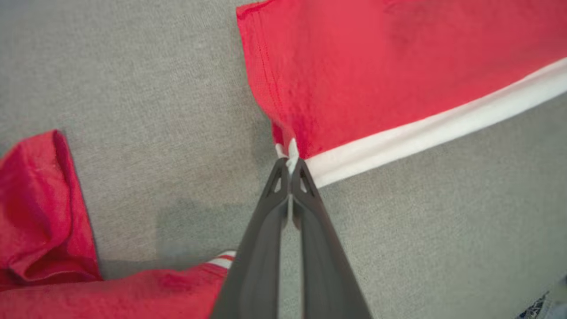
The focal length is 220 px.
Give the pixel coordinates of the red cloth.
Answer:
(376, 79)

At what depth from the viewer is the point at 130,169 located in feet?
0.53

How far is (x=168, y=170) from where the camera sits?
165 mm

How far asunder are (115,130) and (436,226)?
28.3 cm

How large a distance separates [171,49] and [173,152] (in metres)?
0.08

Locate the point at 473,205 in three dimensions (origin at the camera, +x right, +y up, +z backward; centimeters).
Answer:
(18.4, -5.1, -20.2)

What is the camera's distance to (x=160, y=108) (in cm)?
16.6

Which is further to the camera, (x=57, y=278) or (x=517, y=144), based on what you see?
(x=517, y=144)

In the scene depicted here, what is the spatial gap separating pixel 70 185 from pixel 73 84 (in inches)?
3.05

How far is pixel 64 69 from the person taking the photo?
0.528 feet

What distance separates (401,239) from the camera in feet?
0.62

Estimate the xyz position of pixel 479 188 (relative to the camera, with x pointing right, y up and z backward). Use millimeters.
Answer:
(191, -35, -203)

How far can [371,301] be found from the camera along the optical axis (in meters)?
0.19

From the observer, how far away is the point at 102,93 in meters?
0.16

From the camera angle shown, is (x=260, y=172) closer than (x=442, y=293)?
Yes

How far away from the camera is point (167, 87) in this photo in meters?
0.17

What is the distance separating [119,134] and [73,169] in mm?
41
